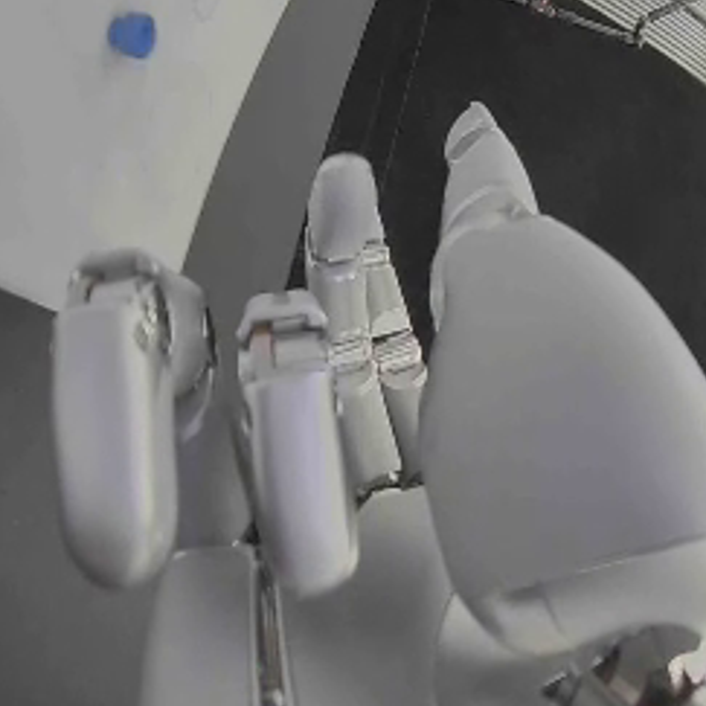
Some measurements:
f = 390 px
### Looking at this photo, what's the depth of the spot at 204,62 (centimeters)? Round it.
20 centimeters

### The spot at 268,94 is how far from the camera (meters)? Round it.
0.32 meters

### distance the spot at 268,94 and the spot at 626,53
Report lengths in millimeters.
1200 millimeters

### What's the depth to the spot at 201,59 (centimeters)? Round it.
19 centimeters

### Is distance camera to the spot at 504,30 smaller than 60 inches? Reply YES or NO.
YES

